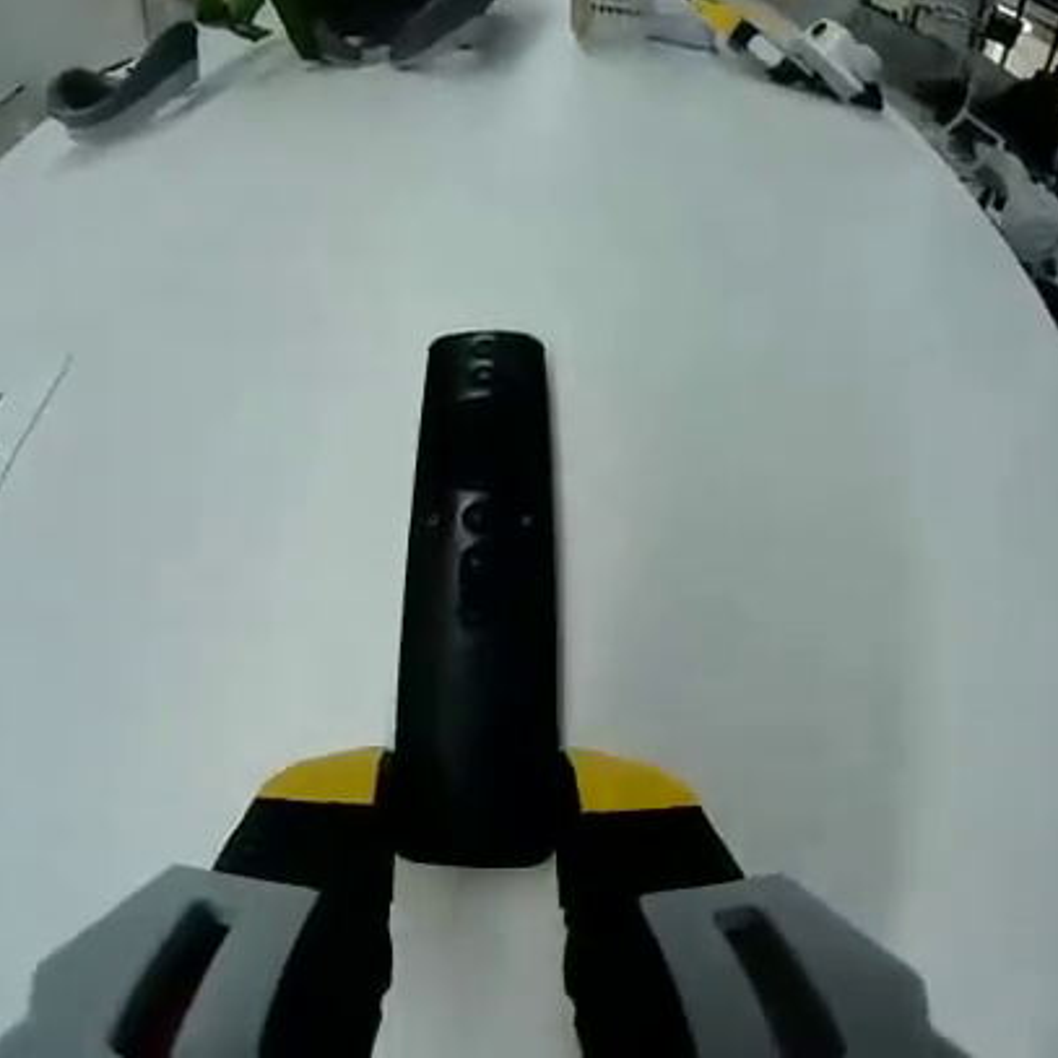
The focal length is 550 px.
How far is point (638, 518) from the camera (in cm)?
15.2
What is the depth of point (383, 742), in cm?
12.5
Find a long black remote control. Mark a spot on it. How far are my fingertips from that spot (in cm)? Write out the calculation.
Where the fingertips would meet: pixel (471, 694), depth ≈ 12.4 cm
Long black remote control: pixel (479, 773), depth ≈ 10.0 cm
Ahead = object depth - fingertip depth = 10.0 - 12.4 = -2.4 cm
Right of the fingertips ≈ 0.2 cm
Down from the fingertips ≈ 0.8 cm
Distance = √(ahead² + right² + down²) = √((-2.4)² + 0.2² + 0.8²) = 2.5 cm
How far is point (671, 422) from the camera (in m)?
0.168
